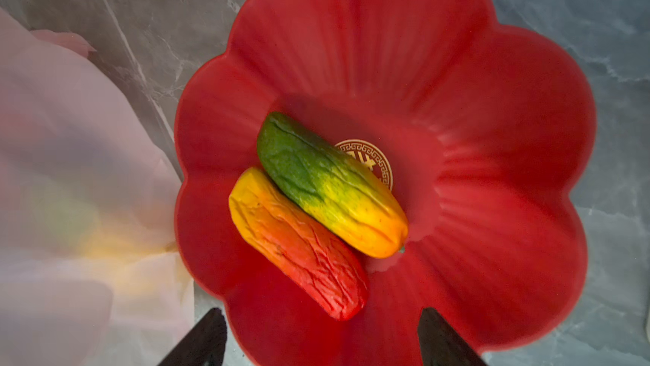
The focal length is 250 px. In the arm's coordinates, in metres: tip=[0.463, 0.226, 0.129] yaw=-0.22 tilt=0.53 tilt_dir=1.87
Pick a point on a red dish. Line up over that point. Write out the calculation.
Red dish: pixel (501, 133)
Where the gripper would land: (355, 255)
Offset right in the picture ≈ 0.085 m
Offset up in the picture ≈ 0.073 m
Picture right, in the arm's axes = (cos(yaw), sin(yaw)) = (cos(-0.22), sin(-0.22)) = (0.976, -0.218)
Picture up, in the arm's axes = (-sin(yaw), cos(yaw)) = (0.218, 0.976)
Move = offset right × picture right + offset up × picture up = 0.085 × (0.976, -0.218) + 0.073 × (0.218, 0.976) = (0.099, 0.053) m
New position = tip + move = (0.463, 0.226) + (0.099, 0.053) = (0.562, 0.279) m
Distance to move = √(0.099² + 0.053²) = 0.112 m
Lined up to begin with (within 0.02 m)? 0.112 ≥ 0.02, so no
